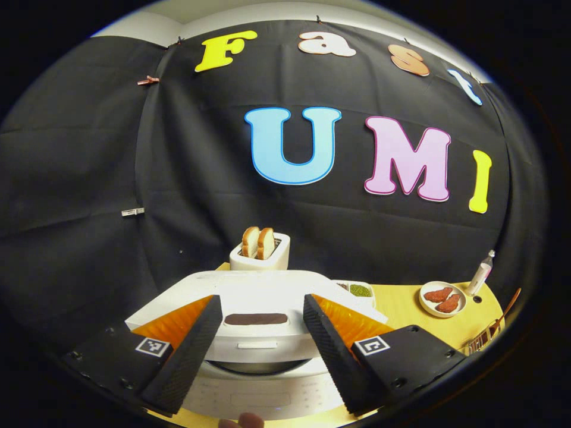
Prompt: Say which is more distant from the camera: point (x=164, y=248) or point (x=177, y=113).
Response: point (x=164, y=248)

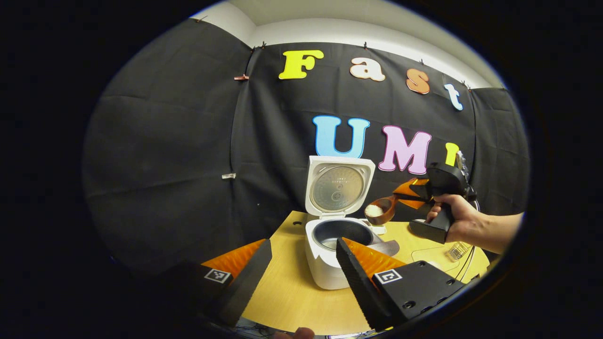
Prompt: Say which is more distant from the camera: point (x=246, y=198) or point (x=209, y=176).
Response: point (x=246, y=198)

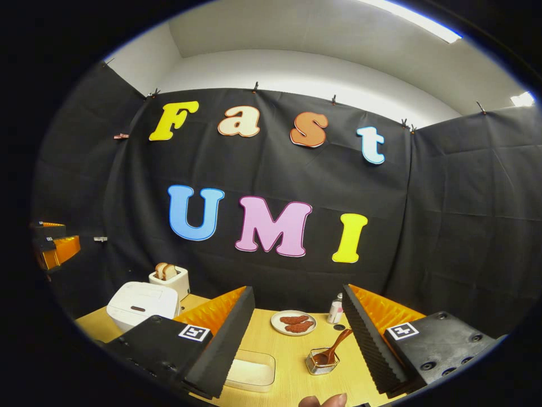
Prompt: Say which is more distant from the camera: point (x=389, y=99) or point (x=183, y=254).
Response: point (x=389, y=99)

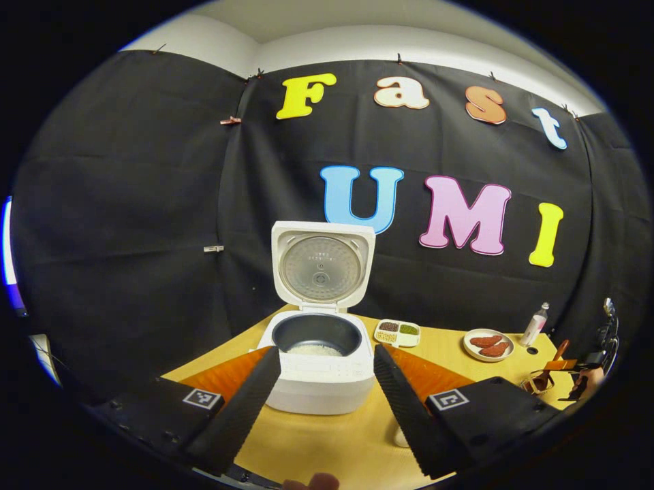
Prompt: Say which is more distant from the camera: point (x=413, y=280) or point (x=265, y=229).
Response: point (x=265, y=229)

